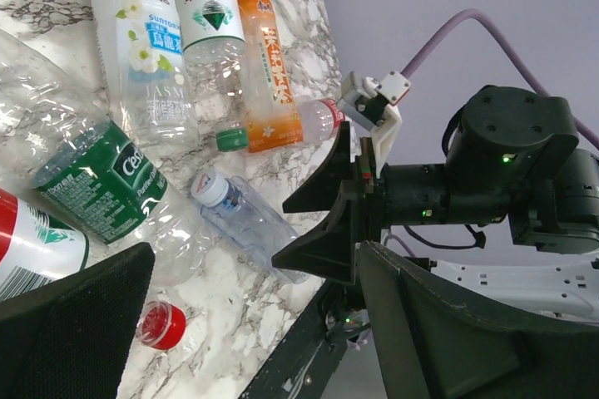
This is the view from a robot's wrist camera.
Suppose you tipped the photo onto its side so its top edge faced right. Which of the loose red cap seen at [163, 324] or the green-labelled bottle seen at [103, 183] would sit nearer the right edge?
=> the green-labelled bottle
Which vertical line of a 3x3 composition grid lies closer to the loose red cap seen at [163, 324]: left or right?
=> left
Reading the image from its top edge downward, does the loose red cap seen at [163, 324] come before the green-labelled bottle seen at [103, 183]?
=> no
To shove the green-labelled bottle seen at [103, 183] toward the middle of the image, which side of it do you press on, right or left?
=> left
